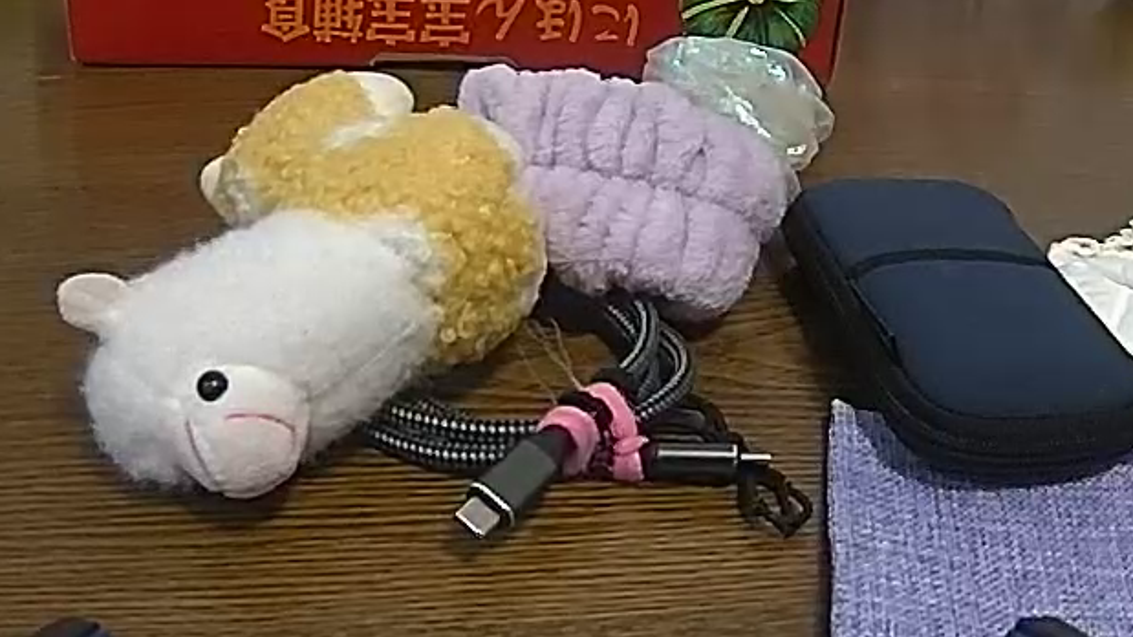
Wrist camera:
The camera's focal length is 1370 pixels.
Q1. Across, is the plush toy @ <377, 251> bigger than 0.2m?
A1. No.

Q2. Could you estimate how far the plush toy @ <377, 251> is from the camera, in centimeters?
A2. 30.1cm.

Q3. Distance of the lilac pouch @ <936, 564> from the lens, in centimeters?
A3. 28.8cm.

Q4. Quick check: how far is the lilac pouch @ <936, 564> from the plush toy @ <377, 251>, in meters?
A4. 0.141m.

